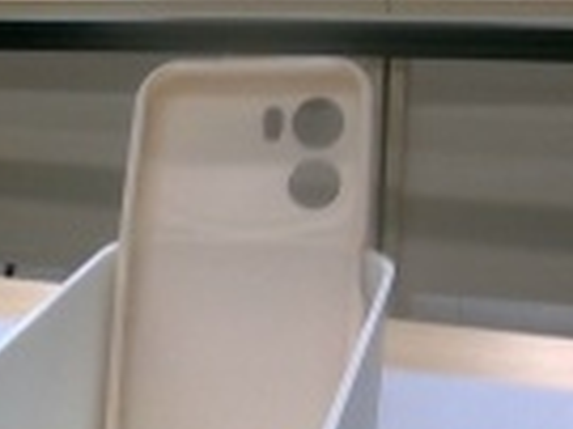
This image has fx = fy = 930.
<question>how much deeper in the frame is the spot at pixel (558, 70) than the spot at pixel (61, 380)
Options: 118.7 cm | 70.6 cm</question>
<answer>118.7 cm</answer>
<question>What is the direct line distance between the beige phone case at pixel (235, 324) and the spot at pixel (549, 155)?
Options: 61.9 cm | 126.9 cm</question>
<answer>126.9 cm</answer>
<question>What's the z-distance of the spot at pixel (103, 159) from the camera?
Options: 450.3 cm | 98.6 cm | 271.5 cm | 163.6 cm</question>
<answer>163.6 cm</answer>
<question>What depth does the camera see the beige phone case at pixel (235, 324) at?
Options: 16.9 cm | 30.8 cm | 55.8 cm | 9.3 cm</question>
<answer>30.8 cm</answer>
<question>Please compute the straight-line distance between the spot at pixel (57, 414) and the spot at pixel (103, 159).
Options: 80.5 cm | 139.8 cm</question>
<answer>139.8 cm</answer>
<question>camera to the spot at pixel (502, 206) distance pls
Options: 153.5 cm | 852.1 cm | 271.7 cm | 481.2 cm</question>
<answer>153.5 cm</answer>
<question>I want to know how far the spot at pixel (201, 99) is from the camera.
Options: 15.1 cm | 32.5 cm</question>
<answer>32.5 cm</answer>
<question>what depth is the spot at pixel (57, 414) at
Options: 27.1 cm | 13.0 cm</question>
<answer>27.1 cm</answer>
